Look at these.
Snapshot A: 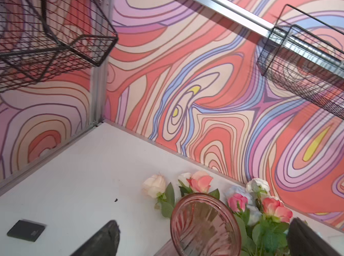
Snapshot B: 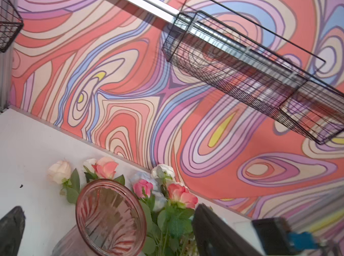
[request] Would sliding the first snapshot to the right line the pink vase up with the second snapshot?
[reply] No.
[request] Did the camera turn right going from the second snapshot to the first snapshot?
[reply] No.
